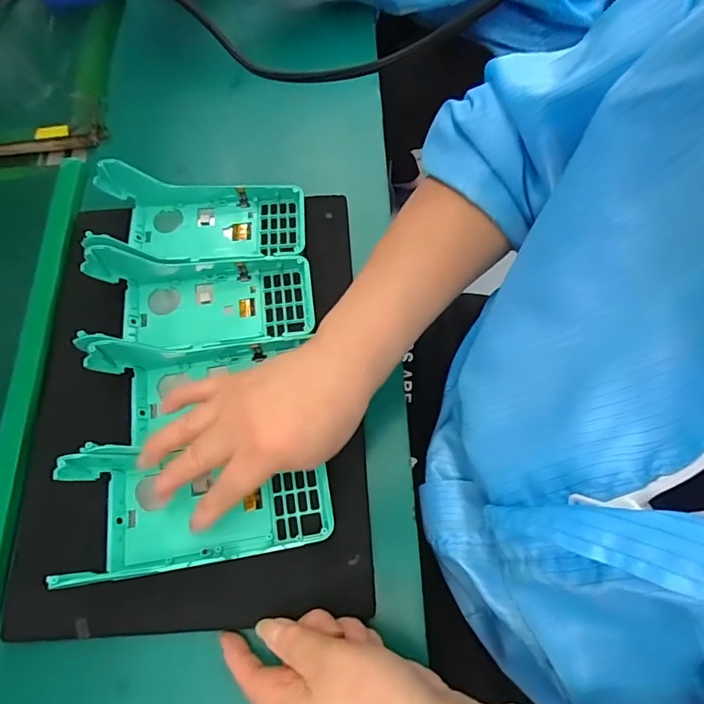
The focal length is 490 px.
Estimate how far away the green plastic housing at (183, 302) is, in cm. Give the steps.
Edges: (80, 270), (311, 287)
True span ≈ 18.3 cm
Span in pixels = √((311 − 80)² + (287 − 270)²) = 232 px
Distance from the camera = focal length × true span ÷ span in pixels = 490 × 18.3 ÷ 232 = 38.7 cm
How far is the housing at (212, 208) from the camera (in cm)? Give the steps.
Edges: (93, 184), (304, 216)
True span ≈ 18.2 cm
Span in pixels = √((304 − 93)² + (216 − 184)²) = 213 px
Distance from the camera = focal length × true span ÷ span in pixels = 490 × 18.2 ÷ 213 = 41.9 cm
